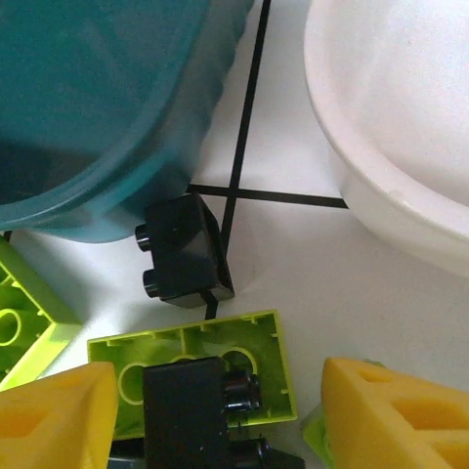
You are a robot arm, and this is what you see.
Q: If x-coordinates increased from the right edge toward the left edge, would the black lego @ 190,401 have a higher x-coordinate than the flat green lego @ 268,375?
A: Yes
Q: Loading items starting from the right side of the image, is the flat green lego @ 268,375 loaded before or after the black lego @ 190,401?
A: Before
